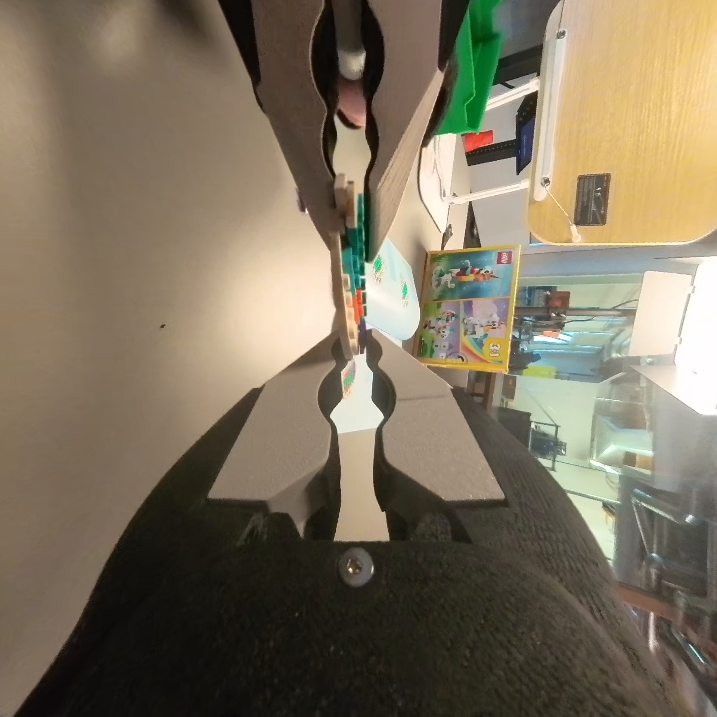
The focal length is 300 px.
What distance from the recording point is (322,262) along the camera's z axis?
0.895ft

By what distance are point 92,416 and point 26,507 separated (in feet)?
0.128

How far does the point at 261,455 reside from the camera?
0.244 ft

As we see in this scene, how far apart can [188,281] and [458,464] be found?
0.168 metres

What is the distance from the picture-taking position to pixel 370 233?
0.371ft

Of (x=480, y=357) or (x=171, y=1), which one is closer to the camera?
(x=171, y=1)

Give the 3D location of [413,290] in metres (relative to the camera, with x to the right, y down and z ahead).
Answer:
(0.078, -0.097, 0.428)

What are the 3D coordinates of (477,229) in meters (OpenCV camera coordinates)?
(1.788, -1.945, 4.521)

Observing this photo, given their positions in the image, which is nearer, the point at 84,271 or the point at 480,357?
the point at 84,271

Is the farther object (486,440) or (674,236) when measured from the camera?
(674,236)

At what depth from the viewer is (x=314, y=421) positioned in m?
0.084

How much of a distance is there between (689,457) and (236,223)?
18.156 feet

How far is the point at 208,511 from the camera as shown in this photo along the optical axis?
2.46 inches

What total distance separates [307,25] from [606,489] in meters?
6.772

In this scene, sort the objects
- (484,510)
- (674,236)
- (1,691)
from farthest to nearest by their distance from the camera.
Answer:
1. (674,236)
2. (1,691)
3. (484,510)

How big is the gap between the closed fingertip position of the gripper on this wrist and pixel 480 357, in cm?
34.6

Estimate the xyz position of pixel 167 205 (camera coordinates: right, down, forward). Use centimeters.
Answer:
(-9.9, -7.9, 15.6)

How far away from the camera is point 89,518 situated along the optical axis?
0.139m

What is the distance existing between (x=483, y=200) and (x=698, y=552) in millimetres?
5073

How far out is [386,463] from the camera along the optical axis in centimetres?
7.2

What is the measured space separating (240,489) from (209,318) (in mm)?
141

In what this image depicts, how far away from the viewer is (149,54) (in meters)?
0.143

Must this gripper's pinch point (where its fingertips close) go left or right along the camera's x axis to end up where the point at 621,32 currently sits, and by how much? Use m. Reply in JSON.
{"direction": "right", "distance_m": 0.352}

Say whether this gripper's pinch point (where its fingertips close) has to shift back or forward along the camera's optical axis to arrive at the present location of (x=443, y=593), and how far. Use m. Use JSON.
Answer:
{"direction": "back", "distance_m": 0.106}

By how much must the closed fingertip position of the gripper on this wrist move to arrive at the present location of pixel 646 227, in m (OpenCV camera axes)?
(0.394, -0.166, 0.257)

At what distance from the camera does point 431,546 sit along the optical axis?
0.173ft

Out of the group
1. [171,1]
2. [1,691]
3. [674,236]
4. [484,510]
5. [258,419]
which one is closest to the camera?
[484,510]
